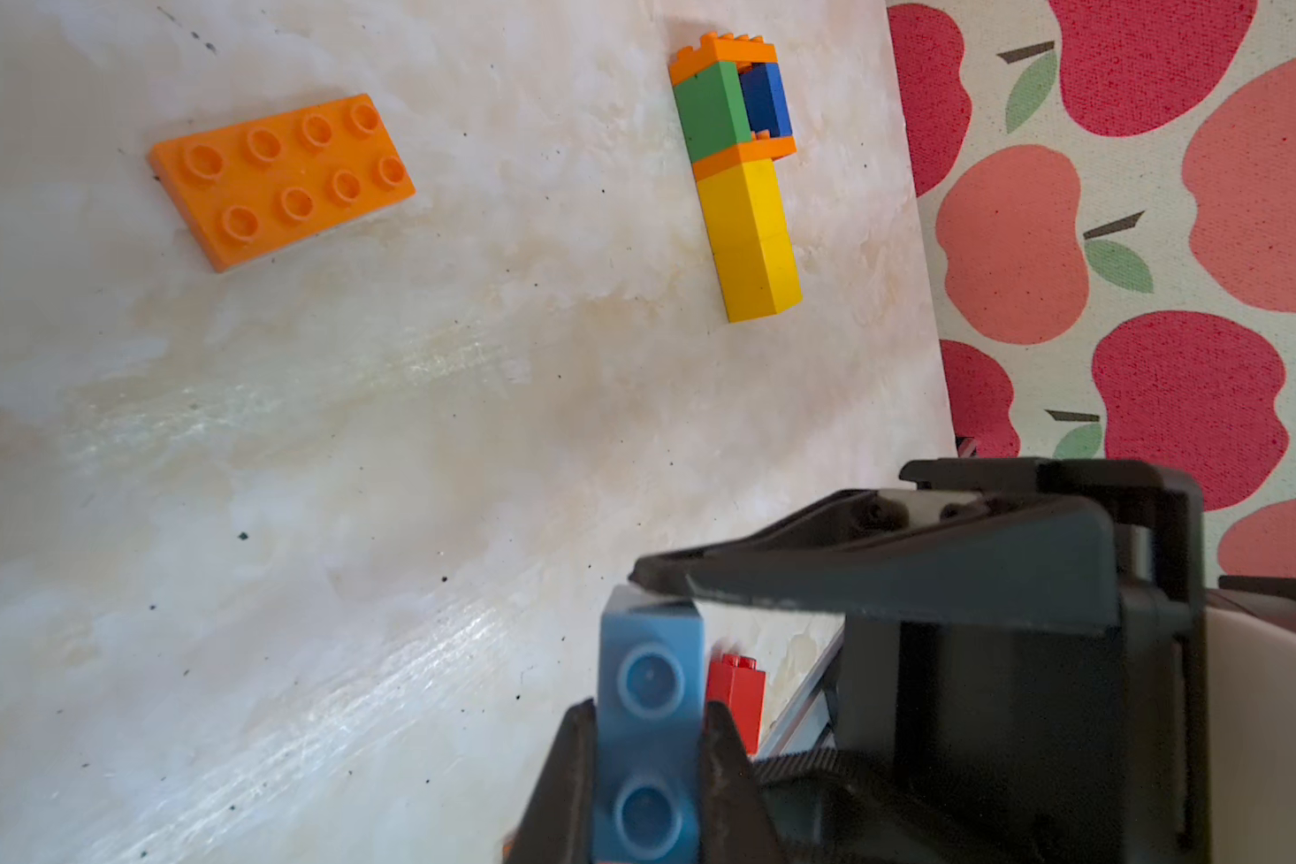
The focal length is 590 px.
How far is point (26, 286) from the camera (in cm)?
13.9
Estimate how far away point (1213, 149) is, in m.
0.500
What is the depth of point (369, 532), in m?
0.192
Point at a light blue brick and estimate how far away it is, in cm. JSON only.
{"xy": [651, 754], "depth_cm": 8.3}
